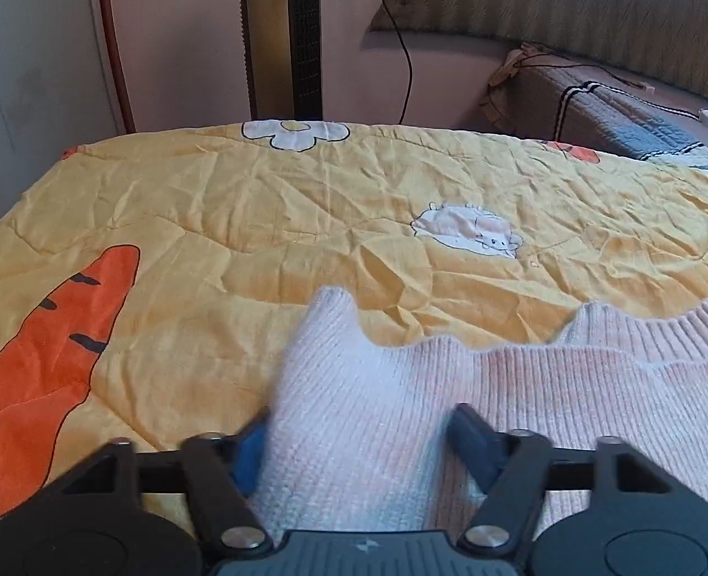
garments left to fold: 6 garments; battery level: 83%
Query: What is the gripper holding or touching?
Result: a pale pink knitted garment
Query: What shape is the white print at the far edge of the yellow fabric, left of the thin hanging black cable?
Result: It is shaped like a flower with rounded petals.
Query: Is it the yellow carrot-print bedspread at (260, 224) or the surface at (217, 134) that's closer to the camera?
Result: The yellow carrot-print bedspread at (260, 224)
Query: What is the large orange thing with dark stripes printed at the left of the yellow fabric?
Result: a carrot
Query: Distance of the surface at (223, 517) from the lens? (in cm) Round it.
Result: 6 cm
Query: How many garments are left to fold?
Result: 6 garments
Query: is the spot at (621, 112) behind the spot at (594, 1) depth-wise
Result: No
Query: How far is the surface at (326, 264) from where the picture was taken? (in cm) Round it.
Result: 24 cm
